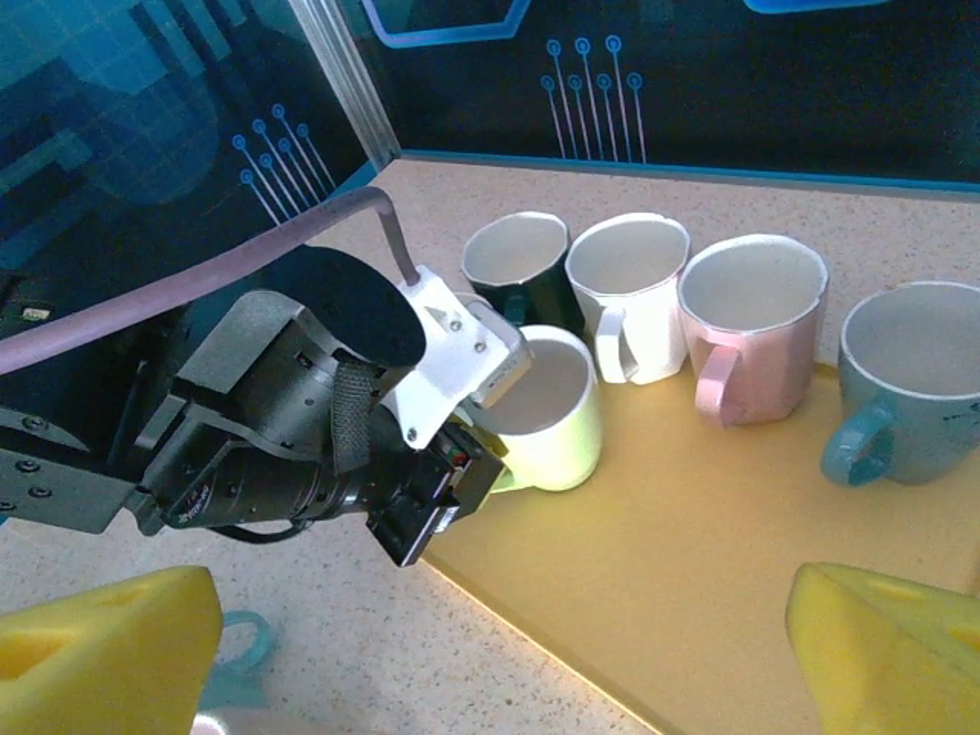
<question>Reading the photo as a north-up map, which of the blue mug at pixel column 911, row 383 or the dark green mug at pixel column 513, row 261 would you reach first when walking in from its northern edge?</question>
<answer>the dark green mug</answer>
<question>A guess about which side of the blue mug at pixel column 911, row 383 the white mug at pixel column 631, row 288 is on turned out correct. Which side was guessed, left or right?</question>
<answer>left</answer>
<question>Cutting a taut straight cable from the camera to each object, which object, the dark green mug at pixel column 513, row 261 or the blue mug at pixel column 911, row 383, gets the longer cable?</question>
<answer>the dark green mug</answer>
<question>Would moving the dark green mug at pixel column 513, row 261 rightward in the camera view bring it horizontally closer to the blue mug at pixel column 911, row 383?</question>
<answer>yes</answer>
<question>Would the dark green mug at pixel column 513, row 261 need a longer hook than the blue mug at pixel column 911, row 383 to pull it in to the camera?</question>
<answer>yes</answer>
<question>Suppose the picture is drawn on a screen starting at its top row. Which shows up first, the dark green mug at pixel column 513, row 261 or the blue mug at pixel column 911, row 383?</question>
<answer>the dark green mug</answer>
